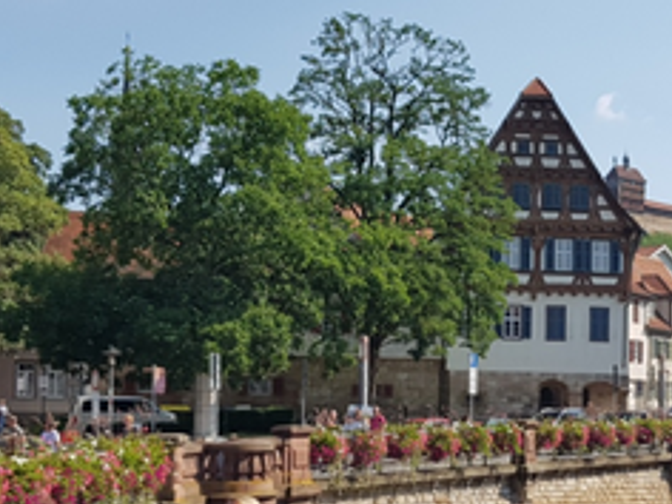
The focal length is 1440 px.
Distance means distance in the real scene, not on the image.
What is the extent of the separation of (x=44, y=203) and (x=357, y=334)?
16.5 meters

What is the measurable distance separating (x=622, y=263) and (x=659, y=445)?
16507 mm

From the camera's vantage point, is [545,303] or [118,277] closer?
[118,277]

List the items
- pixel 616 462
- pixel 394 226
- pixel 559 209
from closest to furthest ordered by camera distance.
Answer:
pixel 616 462, pixel 394 226, pixel 559 209

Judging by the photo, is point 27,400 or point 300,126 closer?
point 300,126

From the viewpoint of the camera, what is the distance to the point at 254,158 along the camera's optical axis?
4045cm

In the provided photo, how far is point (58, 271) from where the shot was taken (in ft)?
135

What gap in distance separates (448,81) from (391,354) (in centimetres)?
1376

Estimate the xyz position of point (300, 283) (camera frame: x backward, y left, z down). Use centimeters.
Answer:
(-4056, 94, 89)

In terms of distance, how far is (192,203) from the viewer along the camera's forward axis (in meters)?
40.0

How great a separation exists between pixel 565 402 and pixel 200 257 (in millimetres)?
20027

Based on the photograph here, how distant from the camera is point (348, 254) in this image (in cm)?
4161

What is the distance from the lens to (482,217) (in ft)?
152

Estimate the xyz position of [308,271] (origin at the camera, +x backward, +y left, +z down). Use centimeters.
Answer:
(-4055, 70, 57)

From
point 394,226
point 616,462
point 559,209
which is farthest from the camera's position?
point 559,209

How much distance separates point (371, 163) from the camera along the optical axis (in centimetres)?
4612

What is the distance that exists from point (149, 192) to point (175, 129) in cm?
193

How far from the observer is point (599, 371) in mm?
53480

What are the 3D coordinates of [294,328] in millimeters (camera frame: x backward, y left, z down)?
(-40590, 1101, 2150)

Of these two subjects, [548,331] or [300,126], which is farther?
[548,331]

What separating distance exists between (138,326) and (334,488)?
10.8 metres

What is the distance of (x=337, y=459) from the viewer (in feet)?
97.0
